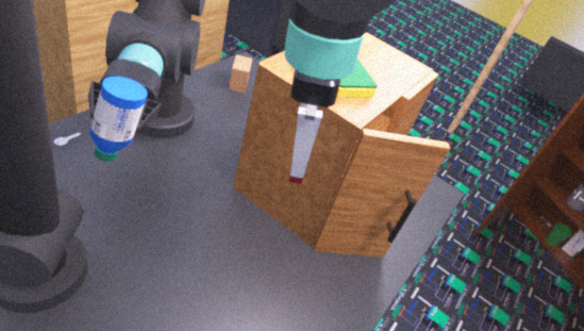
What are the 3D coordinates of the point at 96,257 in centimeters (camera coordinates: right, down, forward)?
(-31.2, 14.6, 73.9)

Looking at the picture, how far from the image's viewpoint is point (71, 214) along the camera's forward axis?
642 mm

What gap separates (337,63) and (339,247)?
1.671 feet

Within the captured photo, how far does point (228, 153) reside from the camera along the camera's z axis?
38.41 inches

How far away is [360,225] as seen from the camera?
78.7 centimetres

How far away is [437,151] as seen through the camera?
0.667m

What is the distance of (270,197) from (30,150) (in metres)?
0.436

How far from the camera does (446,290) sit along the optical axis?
188.4cm

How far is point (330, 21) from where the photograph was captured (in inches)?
14.09

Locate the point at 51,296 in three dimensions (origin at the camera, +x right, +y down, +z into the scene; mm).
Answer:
(-333, 181, 648)

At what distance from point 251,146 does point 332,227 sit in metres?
0.208

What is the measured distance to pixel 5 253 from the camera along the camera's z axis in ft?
1.887

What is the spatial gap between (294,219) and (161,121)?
358 mm

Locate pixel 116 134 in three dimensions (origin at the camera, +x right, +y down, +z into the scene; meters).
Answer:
(-0.231, -0.042, 0.600)

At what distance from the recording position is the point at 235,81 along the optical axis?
1.128 m

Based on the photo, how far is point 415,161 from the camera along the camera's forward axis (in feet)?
2.231
